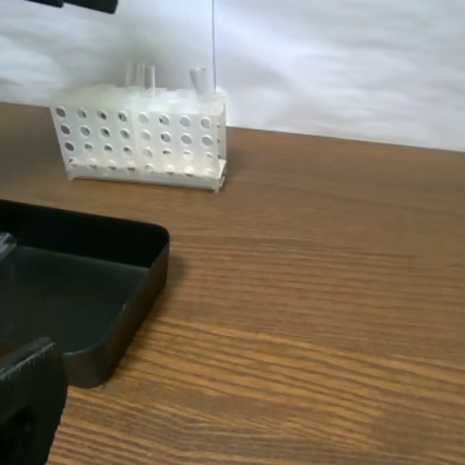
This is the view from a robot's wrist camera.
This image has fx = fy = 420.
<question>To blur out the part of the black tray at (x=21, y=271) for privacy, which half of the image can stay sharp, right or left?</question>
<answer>Right.</answer>
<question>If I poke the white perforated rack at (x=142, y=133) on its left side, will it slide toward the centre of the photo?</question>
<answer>Yes.</answer>
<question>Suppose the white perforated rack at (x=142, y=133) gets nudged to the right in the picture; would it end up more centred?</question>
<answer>Yes.</answer>
